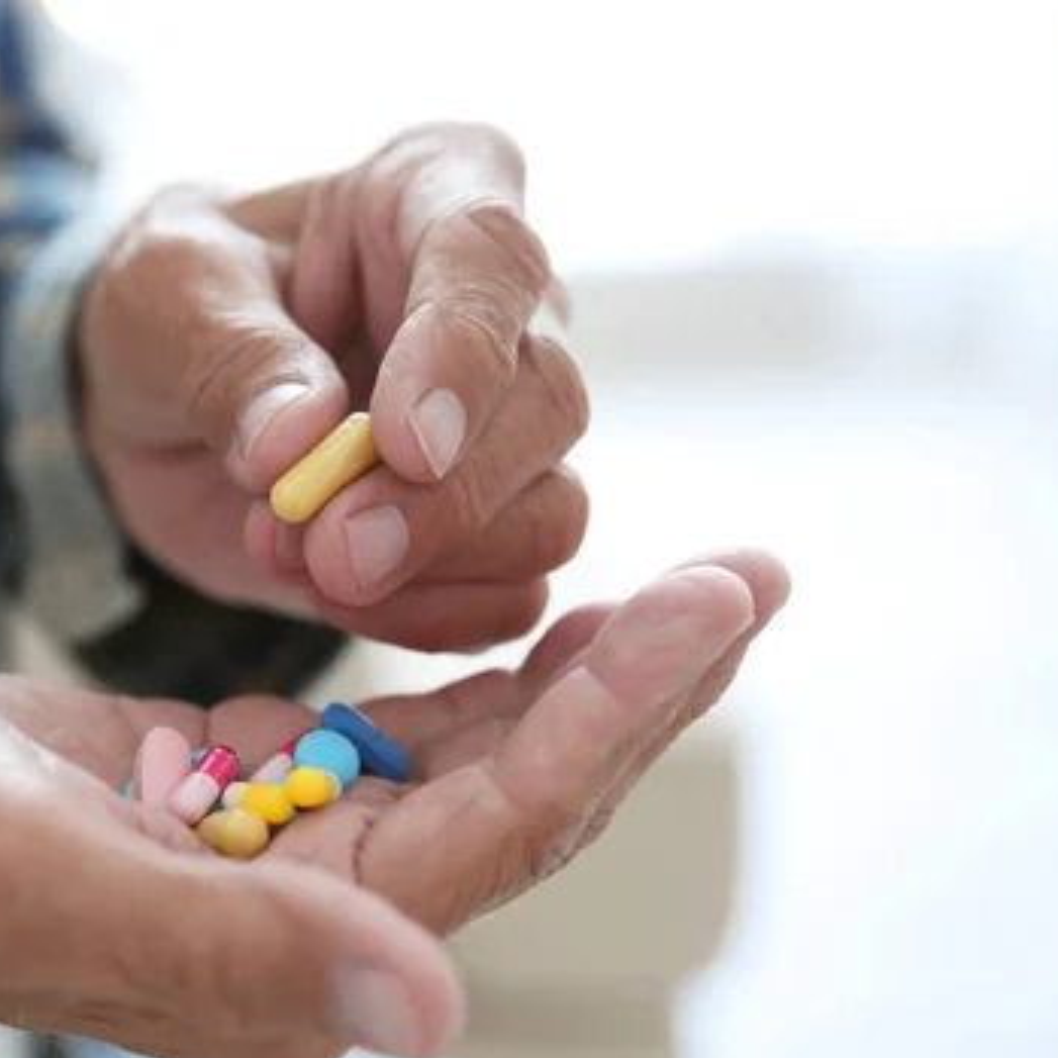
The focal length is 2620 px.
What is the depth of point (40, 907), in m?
0.359
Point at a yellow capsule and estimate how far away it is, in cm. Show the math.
Position in the image: (325, 468)
Endpoints: (280, 516), (371, 425)
Size in the image = sqrt((371 - 280)^2 + (516 - 425)^2) = 129 px
Real size: about 2.2 cm
Depth = focal length * real size / size in the image = 2620 * 2.2 / 129 = 44.7 cm
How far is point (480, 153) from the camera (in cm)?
49.2
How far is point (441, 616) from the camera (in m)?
0.499
